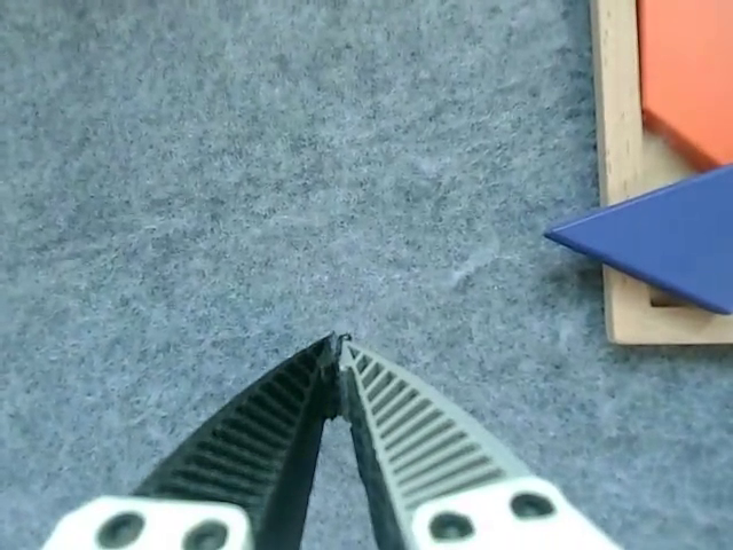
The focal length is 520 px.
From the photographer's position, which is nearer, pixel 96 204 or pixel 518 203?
pixel 518 203

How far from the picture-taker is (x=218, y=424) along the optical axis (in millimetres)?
96

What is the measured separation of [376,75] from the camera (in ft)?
0.53

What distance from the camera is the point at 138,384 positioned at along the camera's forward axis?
176 millimetres

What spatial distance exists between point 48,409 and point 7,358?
2.5 centimetres

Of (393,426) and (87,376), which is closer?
(393,426)

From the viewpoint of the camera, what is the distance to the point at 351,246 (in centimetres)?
16.2

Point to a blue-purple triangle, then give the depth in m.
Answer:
(664, 235), 0.127 m

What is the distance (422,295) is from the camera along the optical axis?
0.16 metres

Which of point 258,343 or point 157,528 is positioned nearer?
point 157,528

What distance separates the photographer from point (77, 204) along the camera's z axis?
18.4 centimetres

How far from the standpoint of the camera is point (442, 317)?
0.508ft

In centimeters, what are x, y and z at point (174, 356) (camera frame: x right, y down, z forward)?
(-6.4, 2.7, 17.3)

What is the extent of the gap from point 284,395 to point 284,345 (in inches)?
2.27

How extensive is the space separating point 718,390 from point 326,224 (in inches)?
4.70

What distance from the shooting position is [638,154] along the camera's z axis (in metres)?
0.14

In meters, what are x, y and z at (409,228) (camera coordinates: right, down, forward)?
(0.013, -0.014, 0.158)

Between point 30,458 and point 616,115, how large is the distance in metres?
0.22
